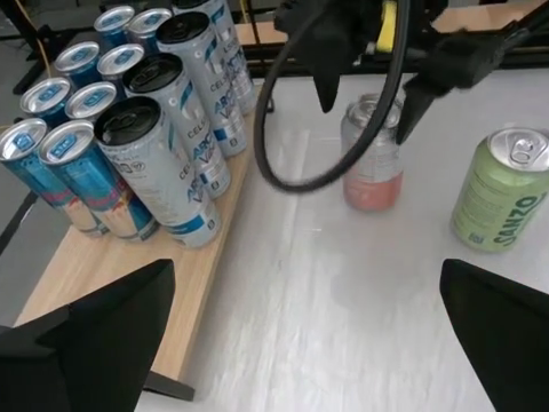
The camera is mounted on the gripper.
Prompt: Pushing the green can at (516,167) away from the silver-topped can at (77,61): left or right, camera view?
Response: right

Prompt: If the silver-topped can at (77,61) and the green can at (516,167) traded places in a tray, with the silver-topped can at (77,61) moving to where the green can at (516,167) is, which way in the image would the silver-topped can at (77,61) move, left or right?
Response: right

Prompt: With the camera turning rightward, would whatever is at the centre of the current view leave the shot earlier or later than the pink can at (372,181)?
Response: earlier

